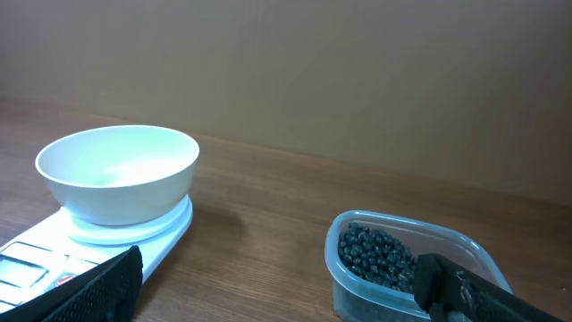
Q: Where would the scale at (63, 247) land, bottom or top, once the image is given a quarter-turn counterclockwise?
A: Bottom
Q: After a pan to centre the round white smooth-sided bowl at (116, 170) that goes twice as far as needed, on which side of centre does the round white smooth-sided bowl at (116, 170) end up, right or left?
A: Right
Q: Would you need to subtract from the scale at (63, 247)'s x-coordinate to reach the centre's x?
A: No
